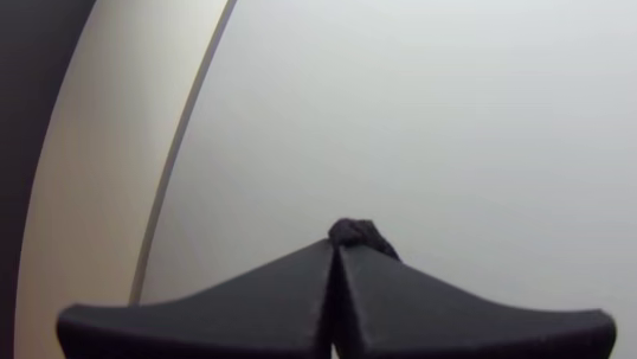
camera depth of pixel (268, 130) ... 77cm
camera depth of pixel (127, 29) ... 99cm
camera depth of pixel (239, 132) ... 79cm
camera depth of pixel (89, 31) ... 108cm
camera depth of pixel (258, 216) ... 75cm
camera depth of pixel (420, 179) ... 65cm
